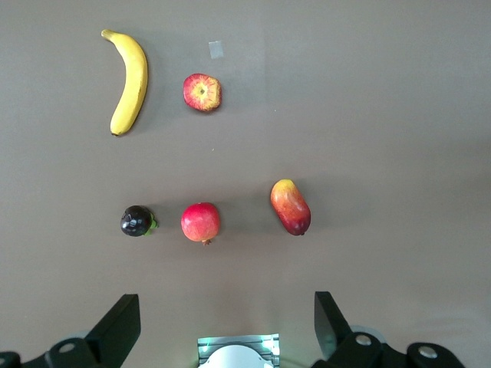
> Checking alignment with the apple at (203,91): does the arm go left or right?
For the apple at (203,91), it's left.
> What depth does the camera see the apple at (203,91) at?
Close to 52.7cm.
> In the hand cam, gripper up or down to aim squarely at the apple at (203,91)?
Up from the camera's view.
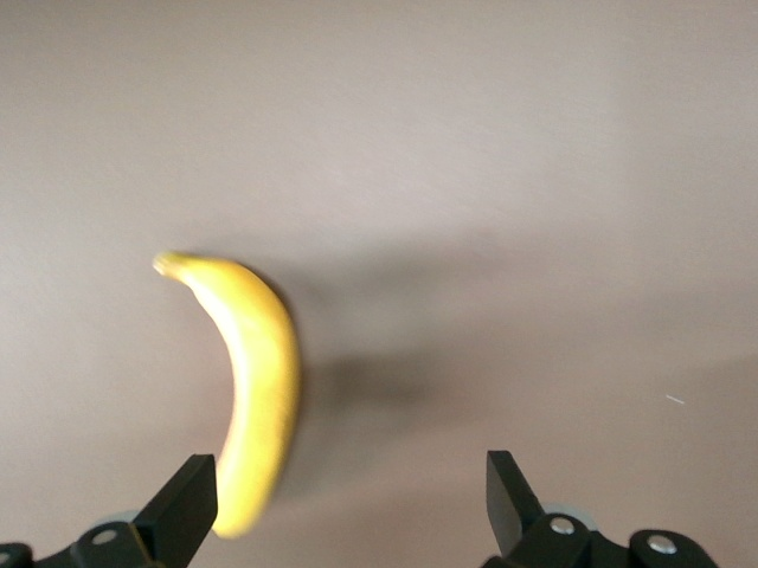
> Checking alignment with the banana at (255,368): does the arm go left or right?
For the banana at (255,368), it's left.
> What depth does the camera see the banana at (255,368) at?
Close to 27.6cm.
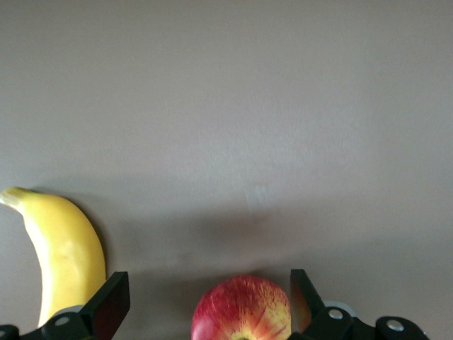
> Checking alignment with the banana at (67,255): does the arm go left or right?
For the banana at (67,255), it's left.
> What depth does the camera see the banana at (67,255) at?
Close to 19.8cm.
